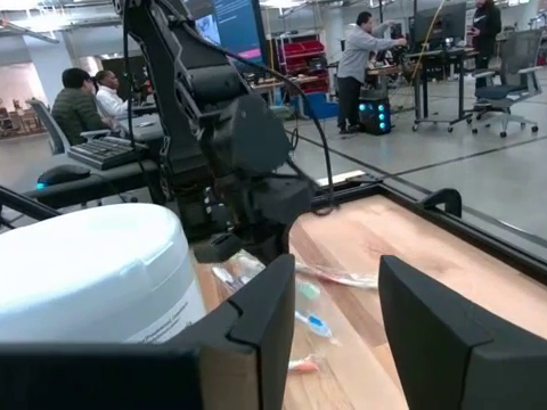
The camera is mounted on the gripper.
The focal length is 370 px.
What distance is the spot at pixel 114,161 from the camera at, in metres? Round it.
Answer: It's 1.1 m away.
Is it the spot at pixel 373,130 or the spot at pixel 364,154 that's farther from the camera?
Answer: the spot at pixel 373,130
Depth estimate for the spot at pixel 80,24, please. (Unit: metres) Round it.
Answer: It's about 4.8 m away.
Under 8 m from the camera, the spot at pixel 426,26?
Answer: yes
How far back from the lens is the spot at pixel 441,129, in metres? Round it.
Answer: Depth: 4.7 m.
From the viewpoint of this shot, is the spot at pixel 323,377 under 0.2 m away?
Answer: no
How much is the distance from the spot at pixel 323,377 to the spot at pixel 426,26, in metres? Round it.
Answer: It comes to 5.0 m.
